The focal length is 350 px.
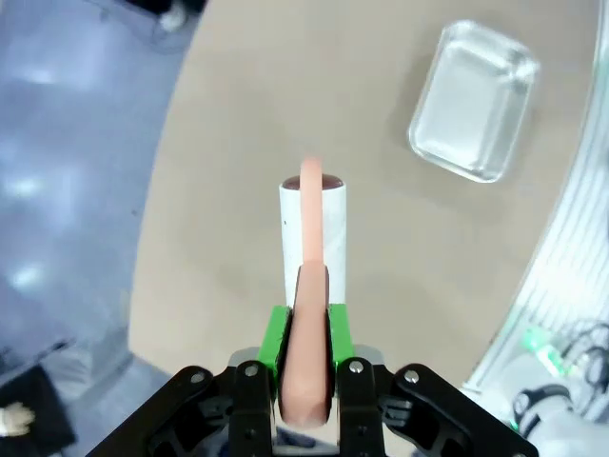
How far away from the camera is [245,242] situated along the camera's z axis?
0.513m

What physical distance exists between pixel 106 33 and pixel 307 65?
5.530 feet

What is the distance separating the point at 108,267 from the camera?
1.715 m

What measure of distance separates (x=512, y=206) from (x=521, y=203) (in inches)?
0.62

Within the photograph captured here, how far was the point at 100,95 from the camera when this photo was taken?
1516mm

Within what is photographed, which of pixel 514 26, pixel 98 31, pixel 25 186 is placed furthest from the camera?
pixel 25 186

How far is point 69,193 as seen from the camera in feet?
5.519

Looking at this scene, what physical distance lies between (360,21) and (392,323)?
1.431 feet

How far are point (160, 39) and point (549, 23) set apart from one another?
1.587 m

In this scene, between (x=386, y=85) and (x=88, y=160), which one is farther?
(x=88, y=160)

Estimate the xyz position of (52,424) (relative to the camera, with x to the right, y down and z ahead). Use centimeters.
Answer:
(-94.7, 71.8, 91.4)

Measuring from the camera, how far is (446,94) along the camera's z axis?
407 mm

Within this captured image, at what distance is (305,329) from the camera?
131 millimetres

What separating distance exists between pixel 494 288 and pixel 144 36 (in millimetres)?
1767

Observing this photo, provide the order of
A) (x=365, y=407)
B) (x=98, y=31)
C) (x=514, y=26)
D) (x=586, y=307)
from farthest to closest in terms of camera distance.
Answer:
(x=98, y=31) → (x=586, y=307) → (x=514, y=26) → (x=365, y=407)

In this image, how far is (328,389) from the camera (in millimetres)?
111

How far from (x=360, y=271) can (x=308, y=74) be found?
0.937 feet

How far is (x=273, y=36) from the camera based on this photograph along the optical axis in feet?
1.444

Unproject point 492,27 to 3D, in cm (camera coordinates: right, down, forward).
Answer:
(26.4, -28.9, 37.1)

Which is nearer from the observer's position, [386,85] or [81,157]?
[386,85]

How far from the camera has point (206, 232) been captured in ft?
1.721

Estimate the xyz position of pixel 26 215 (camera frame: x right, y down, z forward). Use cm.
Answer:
(-187.0, -12.4, 180.0)

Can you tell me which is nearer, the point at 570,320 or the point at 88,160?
the point at 570,320
